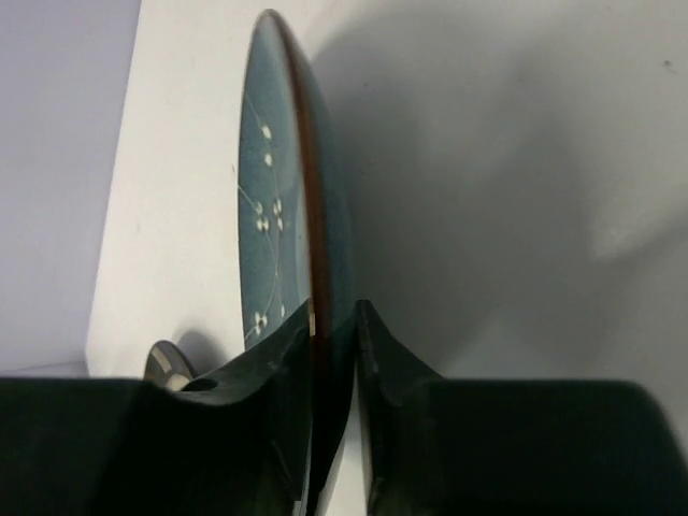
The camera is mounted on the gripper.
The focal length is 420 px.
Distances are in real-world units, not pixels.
**Question:** Checking: how far is the spot at (608,360) from the spot at (420,354)?
**Answer:** 7.2 cm

**Question:** Which is closer: the spot at (262,157), the spot at (420,354)?
**Answer:** the spot at (420,354)

**Question:** Please give distance of the spot at (383,297) from the spot at (325,373).
**Answer:** 8.5 cm

**Question:** Compute the norm of the vector from the spot at (426,338) to the spot at (262,157).
**Answer:** 13.5 cm

**Question:** Along the viewing direction, how far away is the spot at (426,338)?
**Answer:** 17.2 cm

**Question:** So how far away from us is the spot at (622,144) in this picture?
**Answer:** 11.5 cm

**Question:** From the camera, how far is the spot at (608,360)?
**Answer:** 12.0 cm

